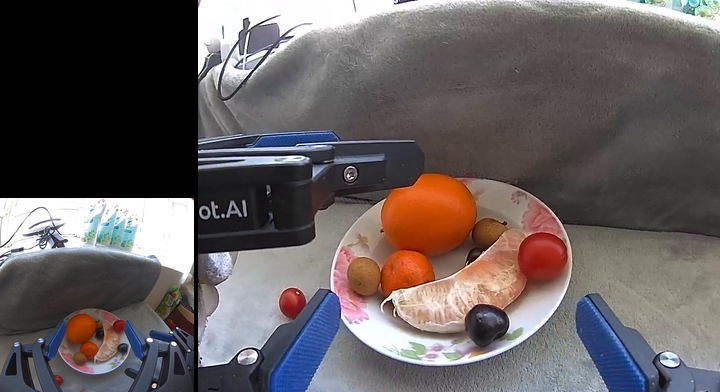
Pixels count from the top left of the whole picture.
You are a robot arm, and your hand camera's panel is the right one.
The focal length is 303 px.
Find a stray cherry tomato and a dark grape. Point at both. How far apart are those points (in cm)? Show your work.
Stray cherry tomato: at (292, 302), depth ≈ 21.0 cm
Dark grape: at (486, 324), depth ≈ 15.7 cm
Gap across the image ≈ 14.9 cm
Depth gap = 21.0 - 15.7 = 5.3 cm
Total distance = √(gap across the image² + depth gap²) = √(14.9² + 5.3²) = 15.8 cm
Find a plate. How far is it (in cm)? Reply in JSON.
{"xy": [545, 310], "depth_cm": 17.1}
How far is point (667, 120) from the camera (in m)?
0.173
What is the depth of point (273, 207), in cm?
6.6
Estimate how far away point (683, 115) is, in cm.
16.5
